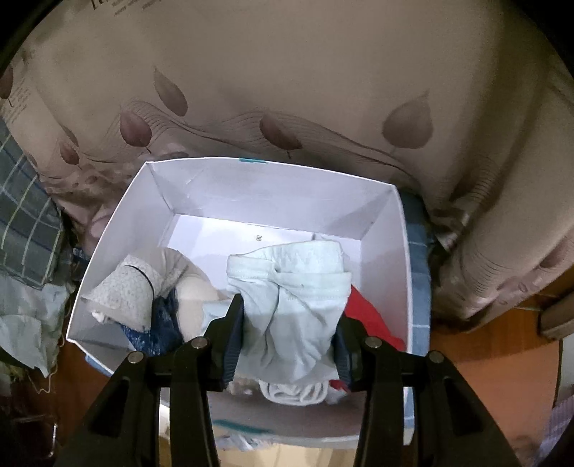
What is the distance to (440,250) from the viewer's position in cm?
37.9

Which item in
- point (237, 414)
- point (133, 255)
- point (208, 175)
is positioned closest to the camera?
point (237, 414)

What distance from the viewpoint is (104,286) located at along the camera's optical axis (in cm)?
14.3

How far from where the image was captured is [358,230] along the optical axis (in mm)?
290

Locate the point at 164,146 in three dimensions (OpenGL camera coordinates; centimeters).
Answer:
(-23.9, 19.1, -36.1)

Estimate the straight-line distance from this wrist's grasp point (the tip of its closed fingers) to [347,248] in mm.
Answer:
196

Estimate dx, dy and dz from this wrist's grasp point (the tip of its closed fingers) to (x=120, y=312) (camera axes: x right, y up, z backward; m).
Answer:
(-0.141, -0.022, -0.014)

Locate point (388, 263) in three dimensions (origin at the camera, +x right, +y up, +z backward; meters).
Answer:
(0.103, -0.021, -0.204)

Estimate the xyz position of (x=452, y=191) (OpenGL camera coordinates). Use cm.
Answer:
(25.2, 7.7, -25.7)

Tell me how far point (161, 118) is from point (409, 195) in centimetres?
45.3

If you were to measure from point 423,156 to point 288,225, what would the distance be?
0.202m

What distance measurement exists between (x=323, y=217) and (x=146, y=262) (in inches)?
8.30

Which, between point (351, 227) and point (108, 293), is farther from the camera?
point (351, 227)

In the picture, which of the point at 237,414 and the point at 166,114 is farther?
the point at 166,114

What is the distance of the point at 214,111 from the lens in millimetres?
244

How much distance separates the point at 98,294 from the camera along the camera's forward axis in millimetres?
135

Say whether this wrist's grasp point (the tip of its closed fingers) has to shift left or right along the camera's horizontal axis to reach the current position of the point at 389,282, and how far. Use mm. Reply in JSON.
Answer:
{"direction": "right", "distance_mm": 98}

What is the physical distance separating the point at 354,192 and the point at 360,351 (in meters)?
0.192

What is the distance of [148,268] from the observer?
0.585 ft

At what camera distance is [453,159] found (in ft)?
0.635

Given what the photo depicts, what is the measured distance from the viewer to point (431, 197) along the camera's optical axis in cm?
28.7

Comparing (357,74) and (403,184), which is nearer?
(357,74)

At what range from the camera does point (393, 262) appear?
0.194 metres

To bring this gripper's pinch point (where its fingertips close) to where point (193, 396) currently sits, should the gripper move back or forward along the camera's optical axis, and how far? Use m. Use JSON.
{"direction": "back", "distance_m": 0.080}

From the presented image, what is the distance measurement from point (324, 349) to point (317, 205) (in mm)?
196

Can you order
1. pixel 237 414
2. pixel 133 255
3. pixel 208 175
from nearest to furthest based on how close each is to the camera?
pixel 237 414 < pixel 133 255 < pixel 208 175

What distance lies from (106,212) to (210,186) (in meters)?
0.561
